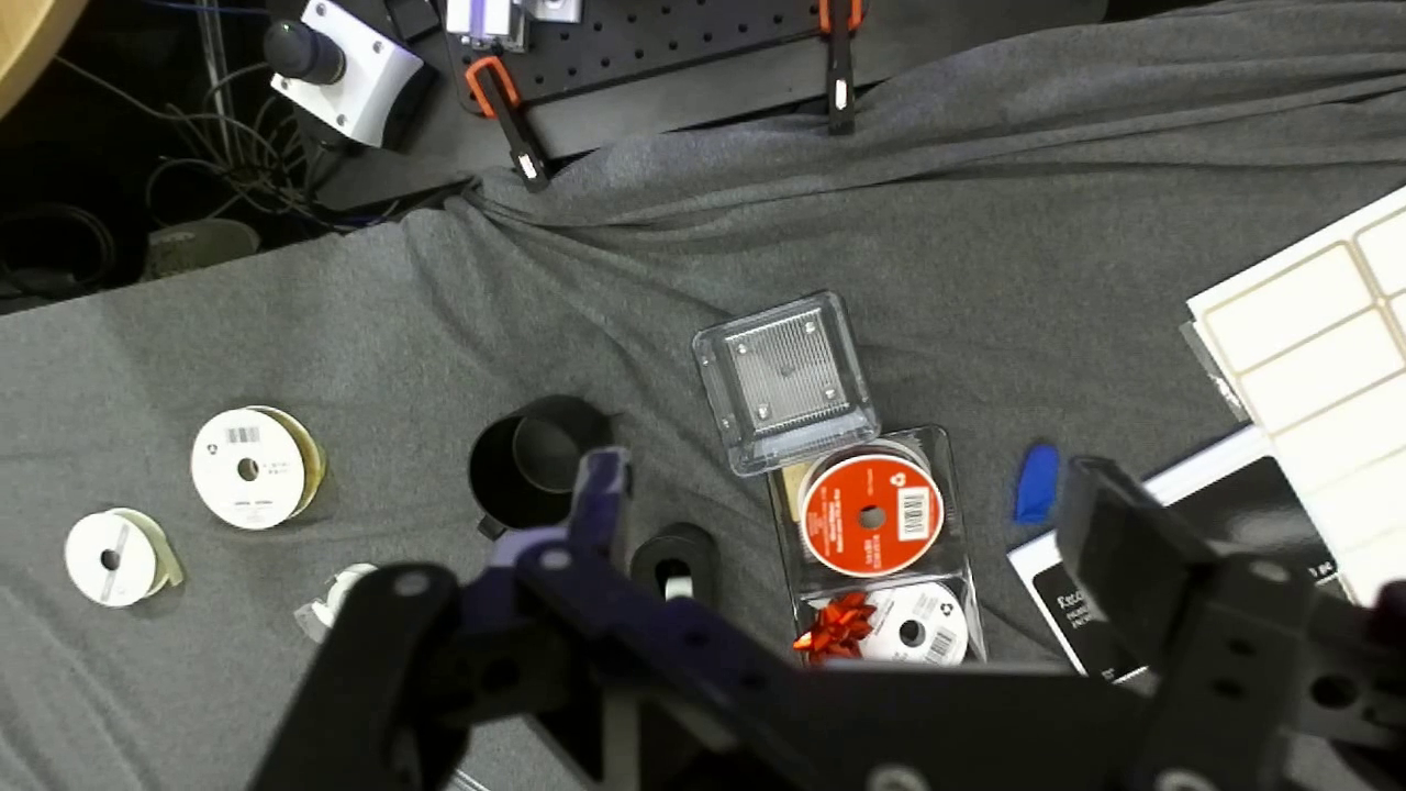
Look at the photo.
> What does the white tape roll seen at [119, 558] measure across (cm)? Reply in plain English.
I'd estimate 9.2 cm.
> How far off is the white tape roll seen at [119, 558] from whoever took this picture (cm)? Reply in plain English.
70.1 cm, roughly.
